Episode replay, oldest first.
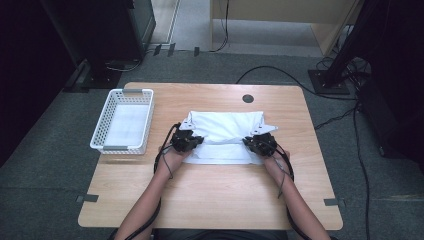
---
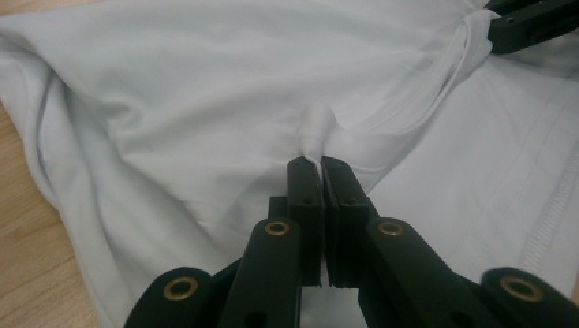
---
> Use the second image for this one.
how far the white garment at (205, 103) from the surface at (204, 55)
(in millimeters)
32
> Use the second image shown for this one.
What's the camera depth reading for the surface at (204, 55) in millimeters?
132
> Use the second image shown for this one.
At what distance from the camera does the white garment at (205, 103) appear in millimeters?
114
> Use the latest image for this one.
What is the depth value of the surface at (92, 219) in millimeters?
86
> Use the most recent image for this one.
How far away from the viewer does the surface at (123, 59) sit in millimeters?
115
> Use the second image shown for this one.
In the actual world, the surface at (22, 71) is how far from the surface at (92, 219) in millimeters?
65
